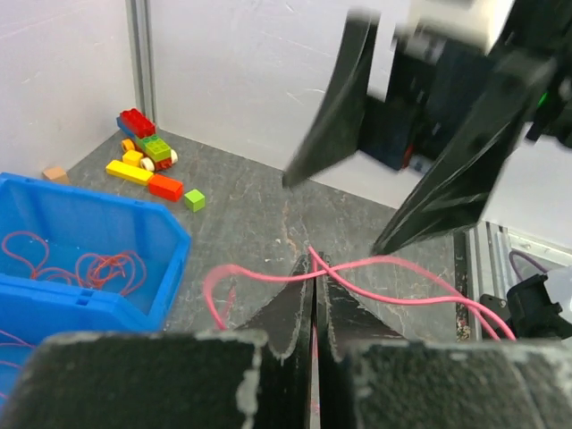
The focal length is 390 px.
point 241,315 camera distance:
55.4 centimetres.
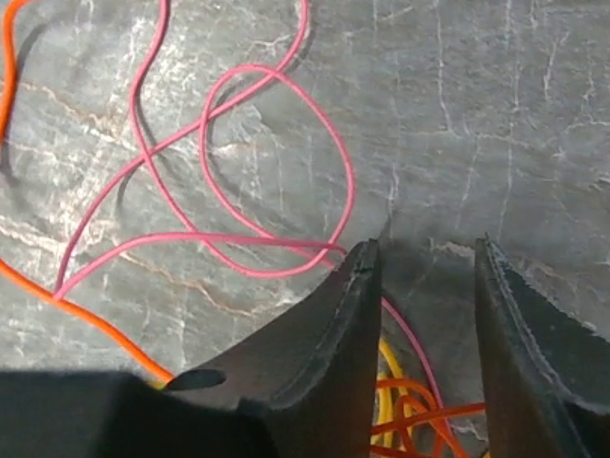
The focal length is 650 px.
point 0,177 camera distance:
16.8 centimetres.
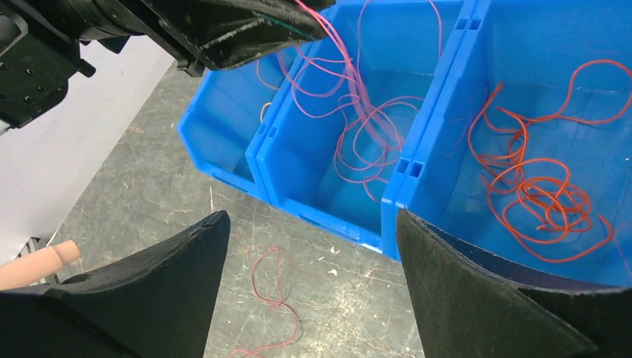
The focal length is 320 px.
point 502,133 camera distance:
32.6 centimetres.
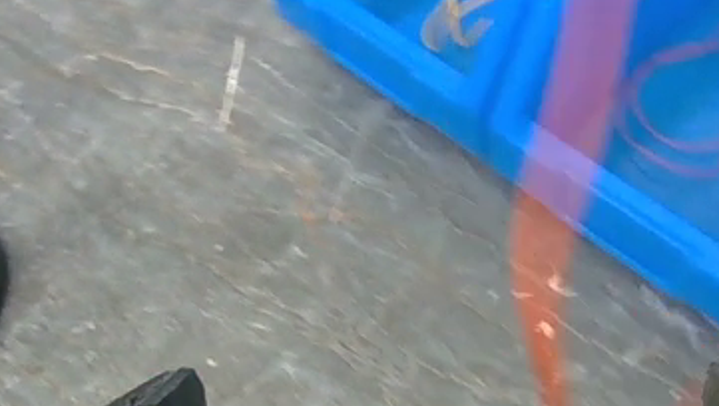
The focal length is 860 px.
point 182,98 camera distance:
50.3 centimetres.
